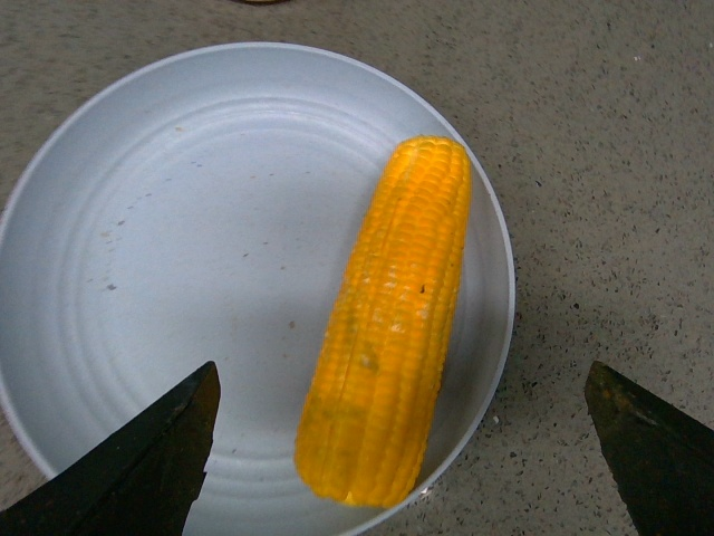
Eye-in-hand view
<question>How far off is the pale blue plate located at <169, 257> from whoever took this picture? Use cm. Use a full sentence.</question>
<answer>The range from the camera to the pale blue plate located at <169, 257> is 21.2 cm.</answer>
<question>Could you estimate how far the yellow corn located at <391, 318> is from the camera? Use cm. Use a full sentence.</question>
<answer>The yellow corn located at <391, 318> lies at roughly 16.7 cm from the camera.</answer>
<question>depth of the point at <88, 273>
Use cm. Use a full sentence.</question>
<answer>The range from the camera to the point at <88, 273> is 20.5 cm.</answer>
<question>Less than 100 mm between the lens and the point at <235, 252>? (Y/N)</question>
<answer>N.</answer>
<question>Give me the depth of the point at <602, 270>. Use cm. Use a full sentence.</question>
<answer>From the viewpoint of this photo, the point at <602, 270> is 22.9 cm away.</answer>
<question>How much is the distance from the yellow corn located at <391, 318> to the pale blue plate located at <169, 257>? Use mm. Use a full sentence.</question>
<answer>Measured in 3D, the distance from the yellow corn located at <391, 318> to the pale blue plate located at <169, 257> is 115 mm.</answer>
